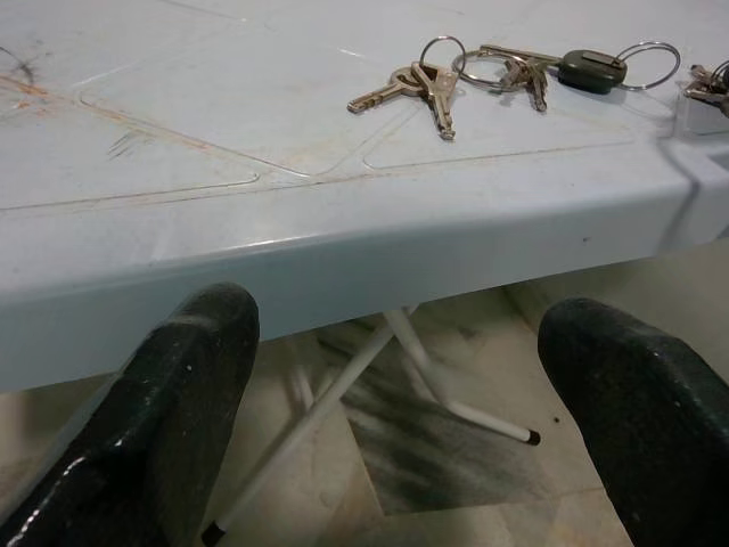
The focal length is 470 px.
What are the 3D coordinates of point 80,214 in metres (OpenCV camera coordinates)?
(-0.085, -0.018, 0.135)

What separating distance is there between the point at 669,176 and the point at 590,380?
15.2 cm

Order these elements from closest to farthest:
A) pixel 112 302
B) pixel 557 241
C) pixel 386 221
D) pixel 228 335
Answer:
pixel 228 335 < pixel 112 302 < pixel 386 221 < pixel 557 241

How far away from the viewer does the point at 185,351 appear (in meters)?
0.068

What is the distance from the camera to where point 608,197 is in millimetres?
179

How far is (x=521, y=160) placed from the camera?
0.613ft

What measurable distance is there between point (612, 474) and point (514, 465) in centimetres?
87.2

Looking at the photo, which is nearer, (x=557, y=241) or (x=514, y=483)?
(x=557, y=241)

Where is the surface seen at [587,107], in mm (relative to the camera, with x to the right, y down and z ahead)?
(108, -83, 225)

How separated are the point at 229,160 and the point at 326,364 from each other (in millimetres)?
820

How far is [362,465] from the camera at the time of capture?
0.821 meters

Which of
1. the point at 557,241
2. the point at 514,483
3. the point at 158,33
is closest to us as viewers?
the point at 557,241

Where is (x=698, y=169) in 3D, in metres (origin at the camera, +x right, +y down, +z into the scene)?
(0.145, -0.047, 0.198)

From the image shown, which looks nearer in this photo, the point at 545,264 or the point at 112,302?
the point at 112,302

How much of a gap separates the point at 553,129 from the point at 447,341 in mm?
852

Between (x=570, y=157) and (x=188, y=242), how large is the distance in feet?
0.508

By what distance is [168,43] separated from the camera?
0.207m

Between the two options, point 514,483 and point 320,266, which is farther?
point 514,483

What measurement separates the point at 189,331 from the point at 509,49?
9.51 inches

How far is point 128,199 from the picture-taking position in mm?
142

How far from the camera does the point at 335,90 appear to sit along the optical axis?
0.201 metres

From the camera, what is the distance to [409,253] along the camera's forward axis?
0.516 feet

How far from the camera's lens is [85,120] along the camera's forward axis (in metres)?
0.166
